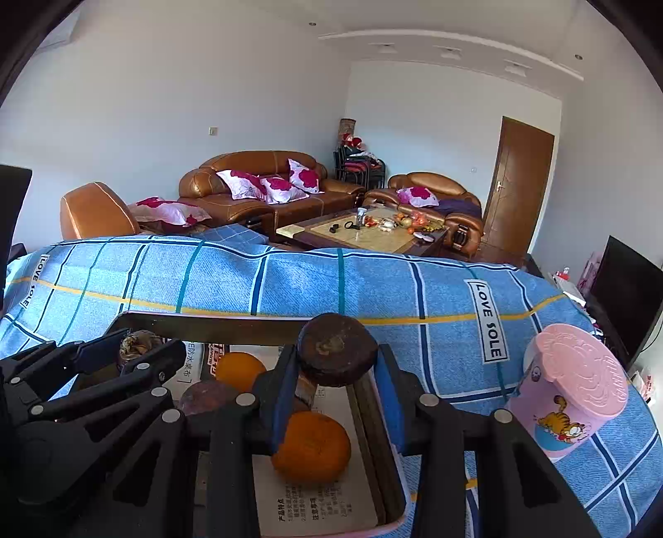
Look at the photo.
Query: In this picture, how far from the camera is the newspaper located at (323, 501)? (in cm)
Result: 10.8 cm
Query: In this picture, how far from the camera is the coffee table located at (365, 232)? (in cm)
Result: 155.3 cm
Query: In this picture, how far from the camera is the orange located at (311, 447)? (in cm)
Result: 11.2 cm
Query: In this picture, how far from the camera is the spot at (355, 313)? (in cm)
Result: 23.1 cm
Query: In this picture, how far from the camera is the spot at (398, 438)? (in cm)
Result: 6.7 cm
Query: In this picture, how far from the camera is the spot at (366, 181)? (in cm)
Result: 348.3 cm
